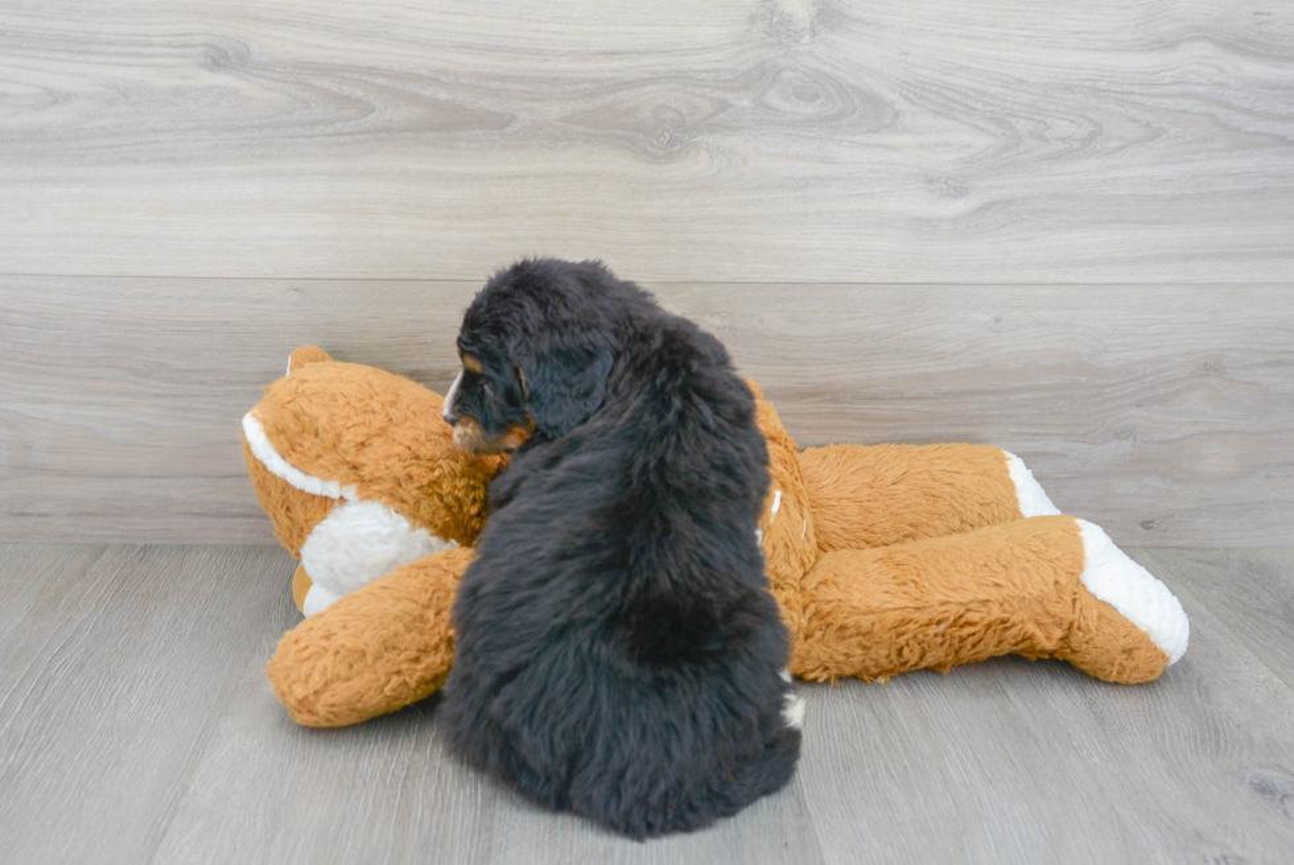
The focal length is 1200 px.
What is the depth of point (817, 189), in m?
0.92
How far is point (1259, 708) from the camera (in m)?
0.81
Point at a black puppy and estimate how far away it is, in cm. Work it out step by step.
Position in the image: (615, 560)
Edges: (568, 263), (655, 833)
Apparent span = sqrt((655 - 568)**2 + (833 - 263)**2) = 577 px
Physical span ~ 32.6 cm
Depth = focal length * physical span / apparent span = 1200 * 32.6 / 577 = 67.8 cm
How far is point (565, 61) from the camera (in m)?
0.89
